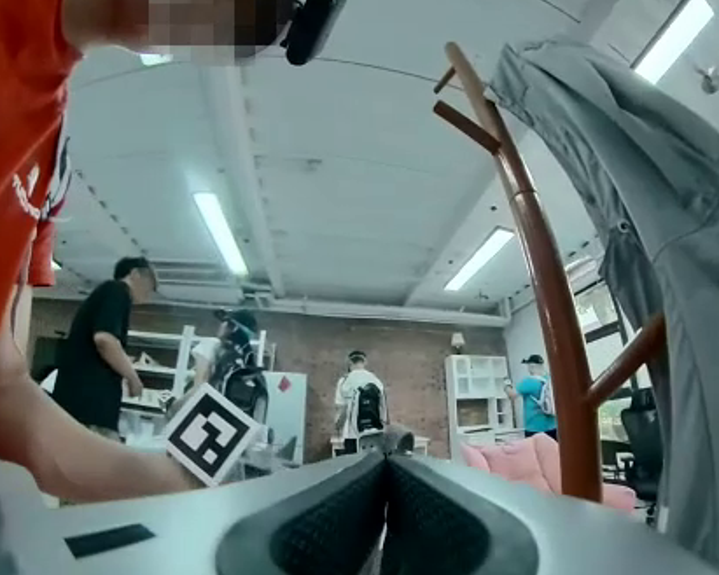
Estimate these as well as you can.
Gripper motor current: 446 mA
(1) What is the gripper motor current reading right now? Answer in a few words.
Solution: It reads 446 mA.
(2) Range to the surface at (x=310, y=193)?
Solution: It's about 240 centimetres away.
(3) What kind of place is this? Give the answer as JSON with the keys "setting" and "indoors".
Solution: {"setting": "large shared room with furniture and several people", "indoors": true}
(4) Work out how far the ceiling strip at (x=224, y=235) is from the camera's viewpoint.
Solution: The ceiling strip at (x=224, y=235) sits about 233 centimetres away.
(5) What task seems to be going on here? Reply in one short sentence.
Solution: It looks like a gripper is being held near a wooden stand with grey clothing on it, perhaps to handle the clothing.
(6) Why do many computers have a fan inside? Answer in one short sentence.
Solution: A fan moves air over the hot parts to keep them from overheating.
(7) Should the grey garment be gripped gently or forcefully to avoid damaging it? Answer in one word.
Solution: Gently
